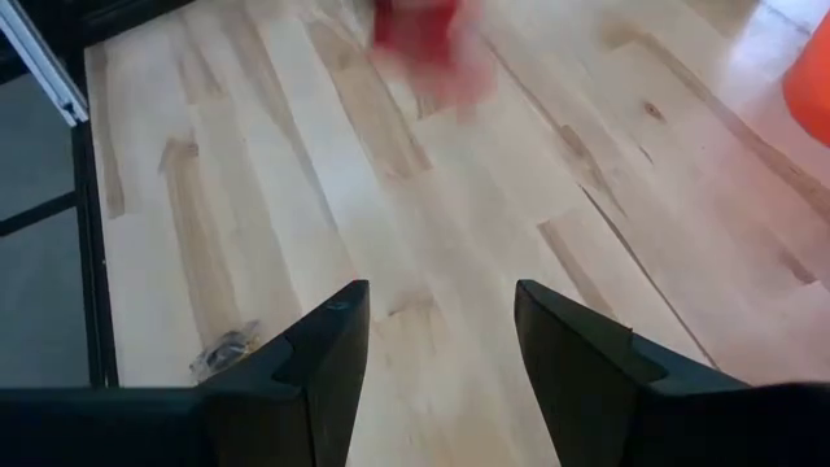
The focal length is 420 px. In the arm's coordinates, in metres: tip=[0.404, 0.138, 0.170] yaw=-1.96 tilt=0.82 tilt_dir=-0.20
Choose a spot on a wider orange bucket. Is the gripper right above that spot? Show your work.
Wider orange bucket: pixel (808, 75)
Going straight down, the gripper lands at: (484, 379)
Gap right in the image ≈ 0.234 m
Gap up in the image ≈ 0.190 m
Image right, in the arm's axes = (cos(yaw), sin(yaw)) = (cos(-1.96), sin(-1.96)) = (-0.379, -0.925)
Image up, in the arm's axes = (-sin(yaw), cos(yaw)) = (0.925, -0.379)
Move = gap right × image right + gap up × image up = 0.234 × (-0.379, -0.925) + 0.190 × (0.925, -0.379) = (0.087, -0.288) m
Target = tip + move = (0.404, 0.138) + (0.087, -0.288) = (0.491, -0.150) m
Length of the move = √(0.087² + (-0.288)²) = 0.301 m
Lined up (within 0.02 m)? 0.301 ≥ 0.02, so no
